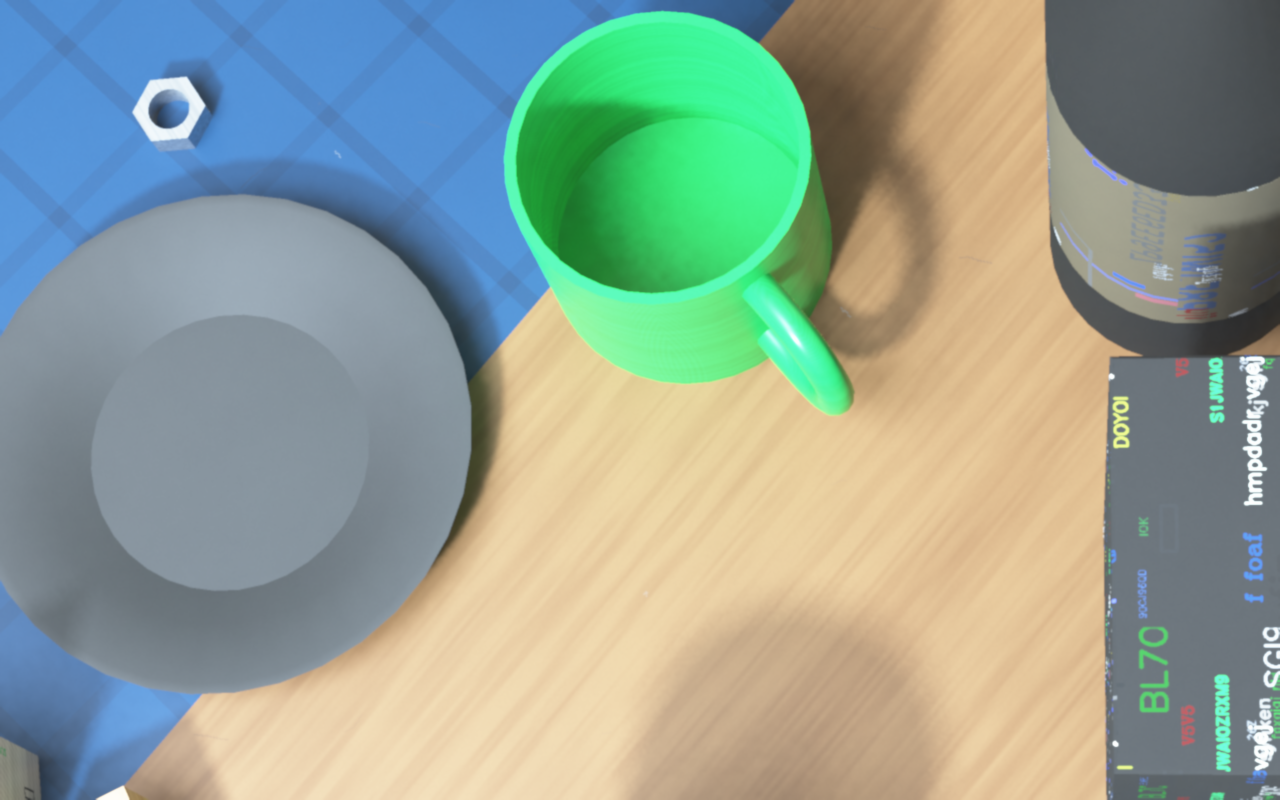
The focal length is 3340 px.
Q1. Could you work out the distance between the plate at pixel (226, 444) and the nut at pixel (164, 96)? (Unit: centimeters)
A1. 11.1 centimeters

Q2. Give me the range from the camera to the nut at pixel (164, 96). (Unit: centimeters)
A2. 100.5 centimeters

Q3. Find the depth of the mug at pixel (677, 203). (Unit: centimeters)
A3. 97.7 centimeters

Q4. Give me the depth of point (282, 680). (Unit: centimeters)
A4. 94.1 centimeters

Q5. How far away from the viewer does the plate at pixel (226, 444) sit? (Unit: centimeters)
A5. 97.6 centimeters

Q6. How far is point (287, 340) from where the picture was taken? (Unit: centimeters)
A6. 98.1 centimeters

